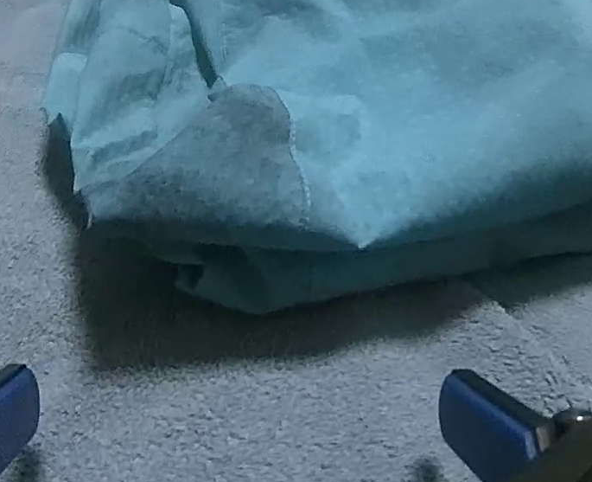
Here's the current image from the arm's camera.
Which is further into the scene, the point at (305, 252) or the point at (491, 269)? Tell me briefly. The farther one is the point at (491, 269).
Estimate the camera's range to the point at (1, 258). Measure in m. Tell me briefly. 0.239 m, roughly.
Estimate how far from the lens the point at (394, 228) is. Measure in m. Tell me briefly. Approximately 0.218 m.
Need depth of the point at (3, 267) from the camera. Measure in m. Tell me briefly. 0.235 m, roughly.
